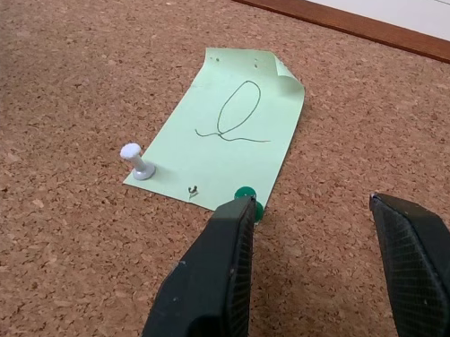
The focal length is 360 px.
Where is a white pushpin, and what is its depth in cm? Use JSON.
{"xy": [143, 169], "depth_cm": 12.1}
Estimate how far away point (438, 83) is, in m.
0.163
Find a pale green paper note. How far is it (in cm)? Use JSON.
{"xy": [212, 163], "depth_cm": 12.8}
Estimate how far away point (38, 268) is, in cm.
10.2
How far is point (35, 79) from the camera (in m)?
0.151
